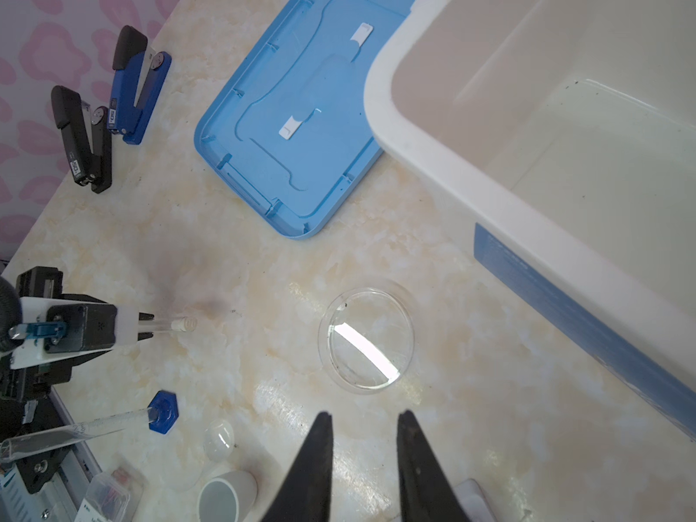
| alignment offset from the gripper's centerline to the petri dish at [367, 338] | right 1 centimeter / down 10 centimeters |
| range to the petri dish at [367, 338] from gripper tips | 19 centimeters |
